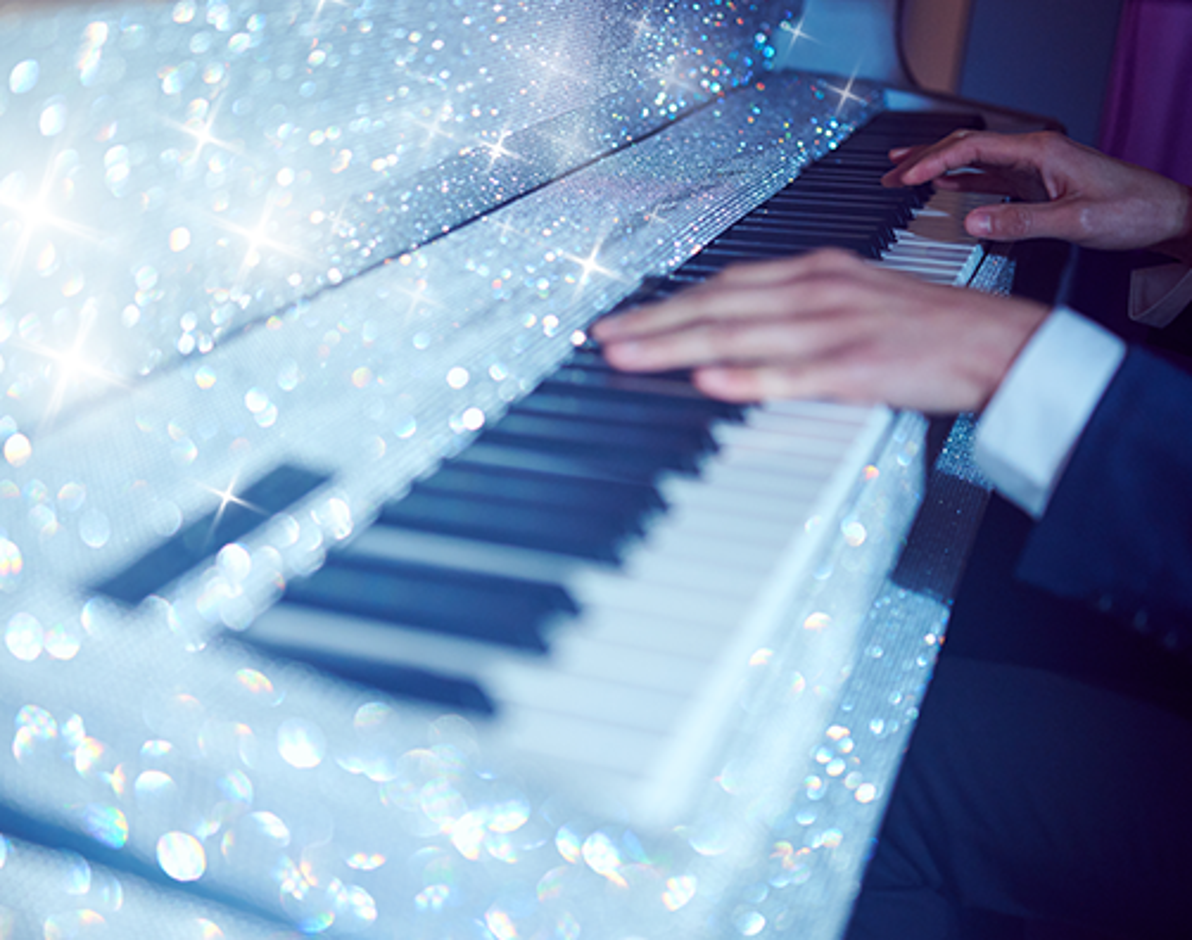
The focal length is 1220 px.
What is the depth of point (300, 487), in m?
1.20
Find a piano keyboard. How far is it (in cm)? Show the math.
Location: (625, 528)
Opposite edges: (433, 706), (960, 122)
Apparent span = sqrt((960 - 433)**2 + (706 - 122)**2) = 787 px
Real span ~ 75.0 cm
Depth = focal length * real span / apparent span = 1220 * 75.0 / 787 = 116.3 cm
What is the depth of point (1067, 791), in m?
1.59
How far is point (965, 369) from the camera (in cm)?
143.2
